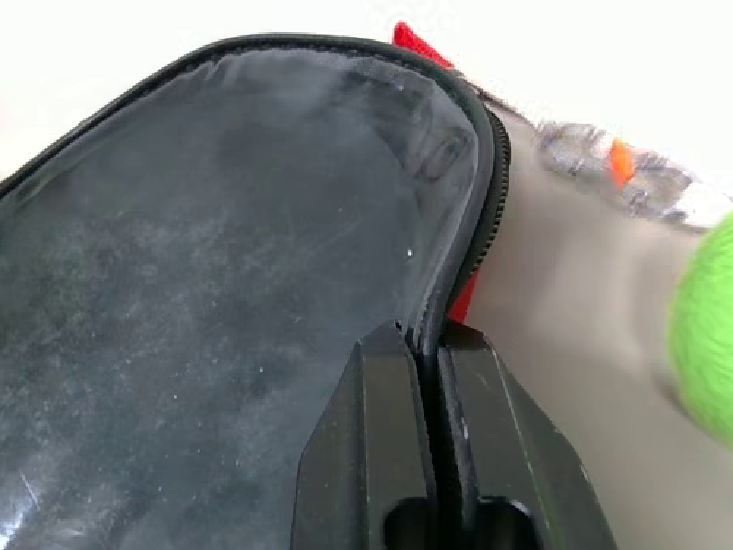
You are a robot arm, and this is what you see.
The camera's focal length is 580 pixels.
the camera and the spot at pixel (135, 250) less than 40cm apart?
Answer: yes
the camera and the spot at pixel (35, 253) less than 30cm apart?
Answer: yes
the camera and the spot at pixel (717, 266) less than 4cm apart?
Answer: no
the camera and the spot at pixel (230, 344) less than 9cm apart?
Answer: no
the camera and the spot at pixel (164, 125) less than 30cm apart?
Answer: yes
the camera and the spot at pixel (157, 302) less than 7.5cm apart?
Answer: no
